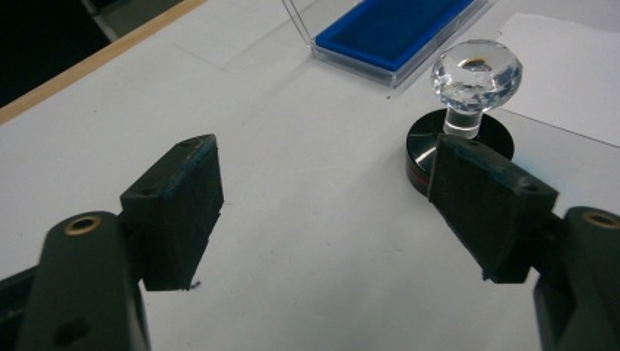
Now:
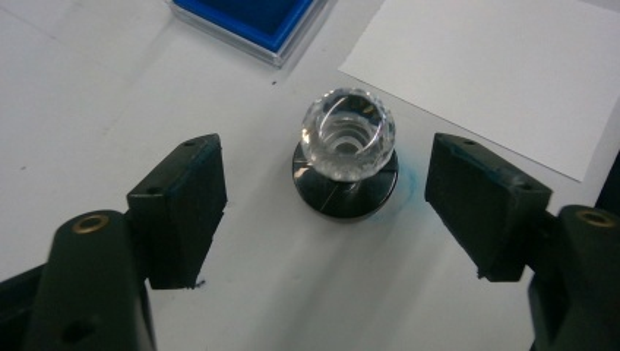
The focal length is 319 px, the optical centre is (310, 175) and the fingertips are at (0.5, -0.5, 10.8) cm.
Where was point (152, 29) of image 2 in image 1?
[293, 65]
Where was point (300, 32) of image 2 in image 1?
[418, 61]
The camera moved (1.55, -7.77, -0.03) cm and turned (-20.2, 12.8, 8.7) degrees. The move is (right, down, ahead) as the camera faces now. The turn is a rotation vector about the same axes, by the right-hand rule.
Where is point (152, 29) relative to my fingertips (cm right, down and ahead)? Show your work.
Same point in image 1: (293, 65)
Lens distortion: small
Corrected for the turn = (293, 65) rotated by (20.2, -12.8, -8.7) degrees = (175, -84)
Shift in y = -84 - 29 = -113 px
Pixels from centre = -84 - 175 = -259 px
Depth = (focal length * move down - pixels from centre * move ahead) / shift = (319 * (-7.77) - (-259) * (-0.03)) / (-113) = (-2478.63 - 7.77) / (-113) = -2486.4 / (-113) = 22.0 cm
Right of the camera ~ -11.0 cm
Down from the camera ~ -10.2 cm
Offset = (right, down, depth) - fingertips = (-11.0, -10.2, 22.0) - (0.5, -0.5, 10.8) = (-11.5, -9.7, 11.2) cm
Would the fingertips close on that exact spot? no
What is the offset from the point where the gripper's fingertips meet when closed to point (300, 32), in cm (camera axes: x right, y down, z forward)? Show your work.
Same point in image 1: (418, 61)
Lens distortion: small
Corrected for the turn = (418, 61) rotated by (20.2, -12.8, -8.7) degrees = (327, -94)
Shift in y = -94 - 32 = -126 px
Pixels from centre = -94 - 175 = -269 px
Depth = (focal length * move down - pixels from centre * move ahead) / shift = (319 * (-7.77) - (-269) * (-0.03)) / (-126) = (-2478.63 - 8.07) / (-126) = -2486.7 / (-126) = 19.7 cm
Right of the camera = (x - centre x) * depth / focal length = (300 - 310) * 19.7 / 319 = -0.6 cm
Down from the camera = (y - centre y) * depth / focal length = (32 - 175) * 19.7 / 319 = -8.8 cm
Offset = (right, down, depth) - fingertips = (-0.6, -8.8, 19.7) - (0.5, -0.5, 10.8) = (-1.1, -8.3, 8.9) cm
Would the fingertips close on that exact spot? no
